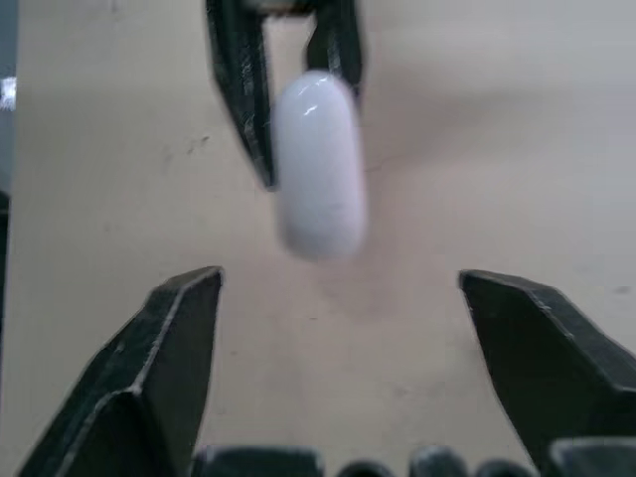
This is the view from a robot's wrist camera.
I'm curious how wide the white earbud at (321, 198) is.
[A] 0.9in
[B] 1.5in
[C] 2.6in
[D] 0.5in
A
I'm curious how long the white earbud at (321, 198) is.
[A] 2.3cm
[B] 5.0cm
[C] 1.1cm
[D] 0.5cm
B
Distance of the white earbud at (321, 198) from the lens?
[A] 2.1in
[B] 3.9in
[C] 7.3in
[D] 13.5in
B
